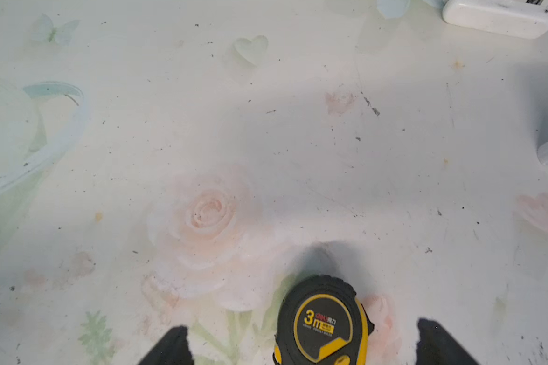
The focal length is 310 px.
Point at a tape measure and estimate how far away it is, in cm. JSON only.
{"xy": [324, 326], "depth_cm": 20.6}
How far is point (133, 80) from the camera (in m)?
0.301
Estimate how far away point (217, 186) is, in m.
0.270
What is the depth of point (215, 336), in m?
0.232
